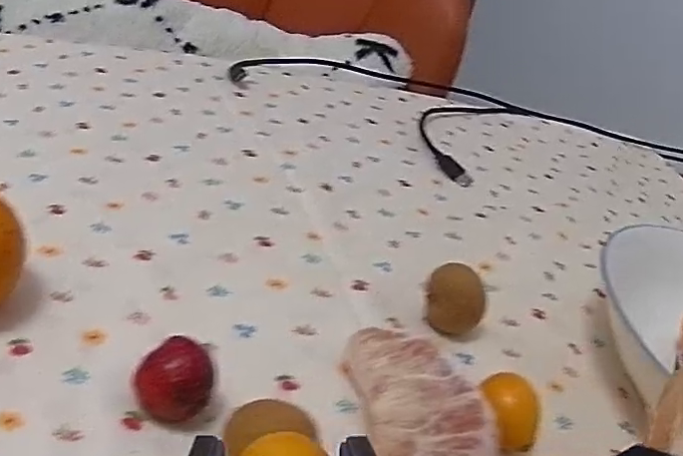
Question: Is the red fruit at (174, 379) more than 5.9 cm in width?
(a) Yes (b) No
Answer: b

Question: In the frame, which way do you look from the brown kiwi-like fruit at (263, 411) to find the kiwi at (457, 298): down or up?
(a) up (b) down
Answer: a

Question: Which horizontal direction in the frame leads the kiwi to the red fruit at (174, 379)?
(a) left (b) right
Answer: a

